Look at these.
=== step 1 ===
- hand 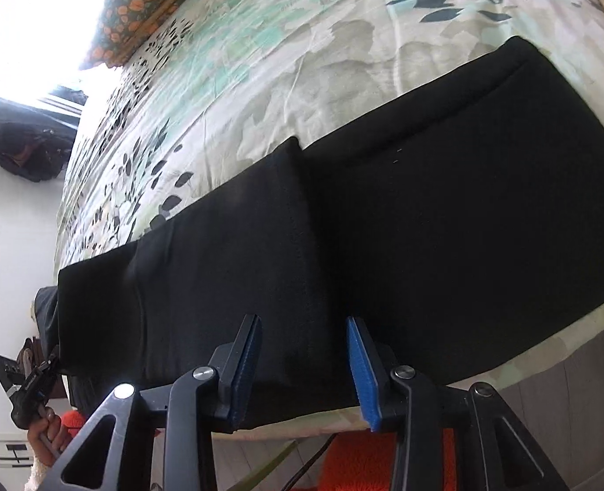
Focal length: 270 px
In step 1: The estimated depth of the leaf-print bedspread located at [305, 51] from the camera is 187 mm.
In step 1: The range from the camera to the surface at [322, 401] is 132 mm.
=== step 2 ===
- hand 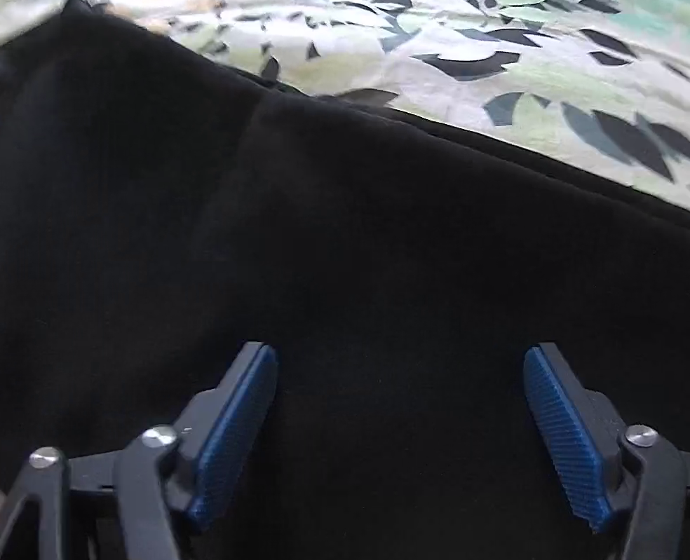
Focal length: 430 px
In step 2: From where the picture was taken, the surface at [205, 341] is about 131 mm away.
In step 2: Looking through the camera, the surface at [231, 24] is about 210 mm away.
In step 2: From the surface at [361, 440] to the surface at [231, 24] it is 223 mm.
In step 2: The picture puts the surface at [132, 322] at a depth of 136 mm.
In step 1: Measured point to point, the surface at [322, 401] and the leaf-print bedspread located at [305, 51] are 257 mm apart.
